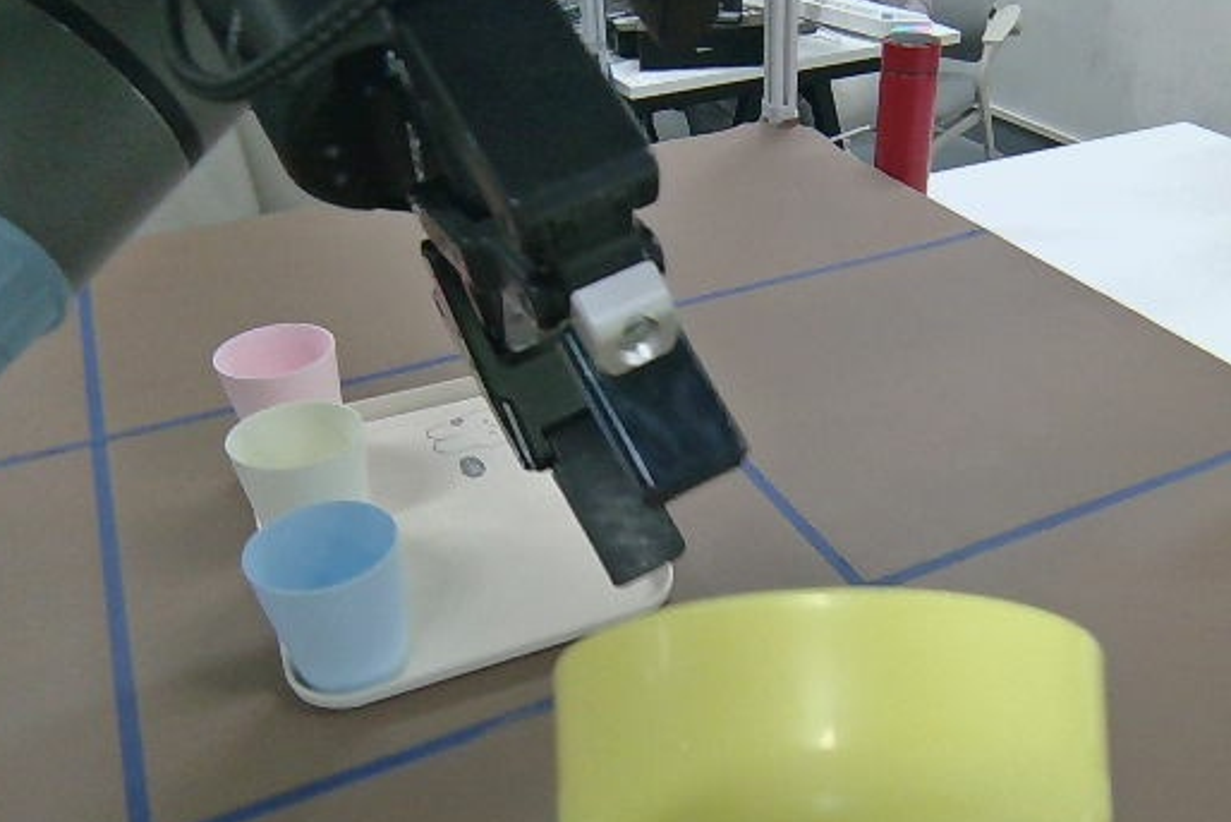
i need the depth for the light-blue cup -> 60.2 cm
